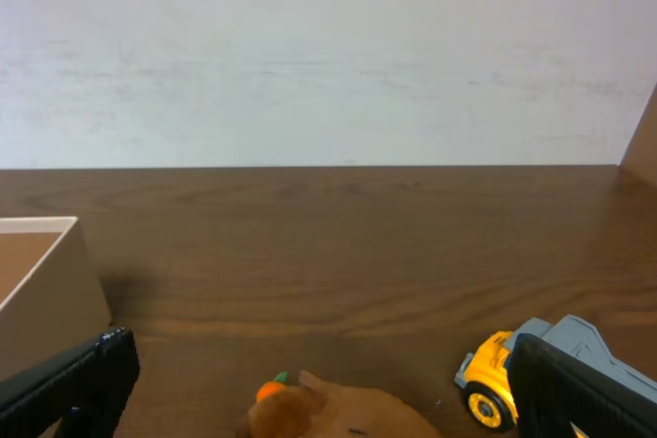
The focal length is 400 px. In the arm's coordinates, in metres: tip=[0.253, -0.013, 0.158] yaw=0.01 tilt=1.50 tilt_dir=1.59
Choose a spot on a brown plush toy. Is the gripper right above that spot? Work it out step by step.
Brown plush toy: at (316, 409)
Spot straight below the gripper: below the picture
Error right in the picture ~ -0.004 m
Error up in the picture ~ 0.059 m
Picture right, in the arm's axes = (cos(yaw), sin(yaw)) = (cos(0.01), sin(0.01)) = (1.000, 0.010)
Picture up, in the arm's axes = (-sin(yaw), cos(yaw)) = (-0.010, 1.000)
Move = error right * picture right + error up * picture up = -0.004 * (1.000, 0.010) + 0.059 * (-0.010, 1.000) = (-0.005, 0.059) m
Target = tip + move = (0.253, -0.013) + (-0.005, 0.059) = (0.248, 0.046) m
Length of the move = sqrt((-0.005)**2 + 0.059**2) = 0.059 m
Lined up (within 0.02 m)? 0.059 >= 0.02, so no
